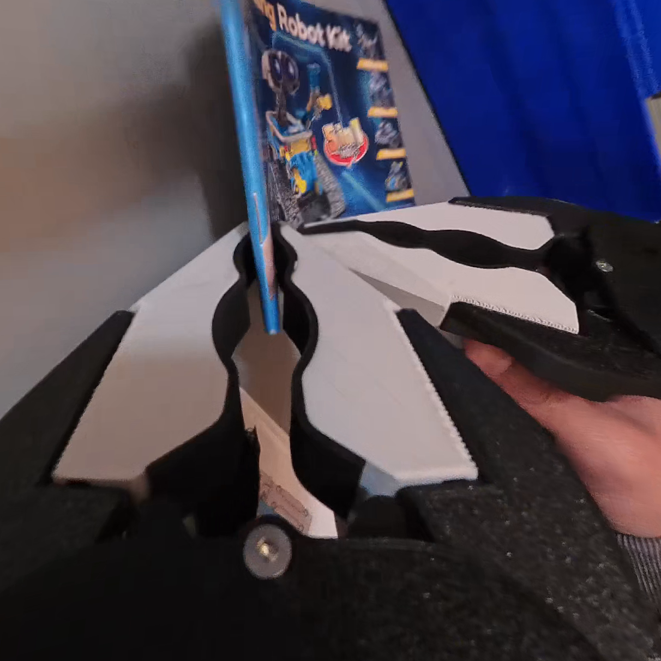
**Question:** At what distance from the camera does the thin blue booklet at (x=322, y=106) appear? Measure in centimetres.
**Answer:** 19.9 cm.

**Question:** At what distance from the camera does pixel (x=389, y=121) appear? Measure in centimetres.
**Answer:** 24.0 cm.

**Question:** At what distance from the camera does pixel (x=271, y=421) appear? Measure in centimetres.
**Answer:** 18.3 cm.

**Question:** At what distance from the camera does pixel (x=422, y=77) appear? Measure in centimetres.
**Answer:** 26.2 cm.

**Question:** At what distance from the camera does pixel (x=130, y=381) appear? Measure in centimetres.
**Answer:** 7.6 cm.

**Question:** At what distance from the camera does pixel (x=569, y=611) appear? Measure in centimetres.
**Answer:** 5.9 cm.

